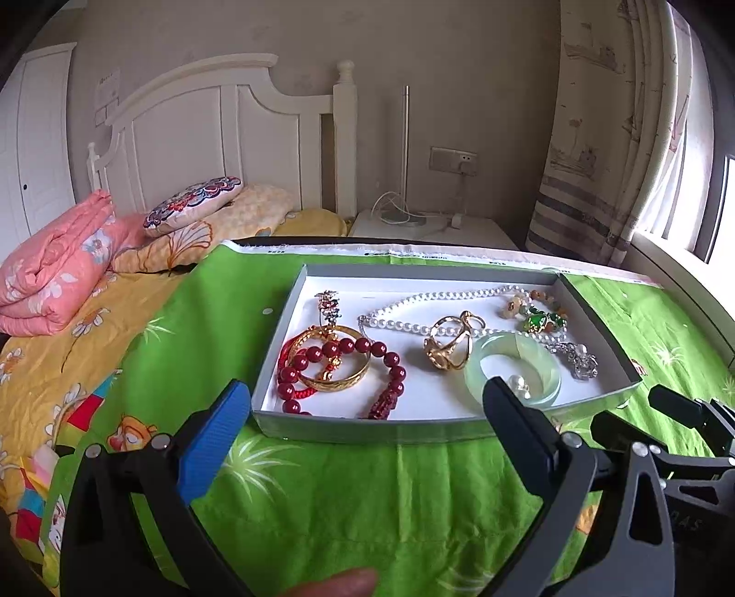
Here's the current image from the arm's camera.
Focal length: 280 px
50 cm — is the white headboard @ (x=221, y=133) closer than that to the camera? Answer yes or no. No
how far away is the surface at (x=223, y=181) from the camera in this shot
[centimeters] Approximately 77.9 cm.
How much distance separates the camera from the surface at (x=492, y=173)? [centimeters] Looks like 88.1 cm.
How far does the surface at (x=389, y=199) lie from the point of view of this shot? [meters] It's about 0.935 m away.
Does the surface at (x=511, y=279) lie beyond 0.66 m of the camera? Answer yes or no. No
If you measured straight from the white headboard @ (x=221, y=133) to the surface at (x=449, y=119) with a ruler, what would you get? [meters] Estimated: 0.841 m.
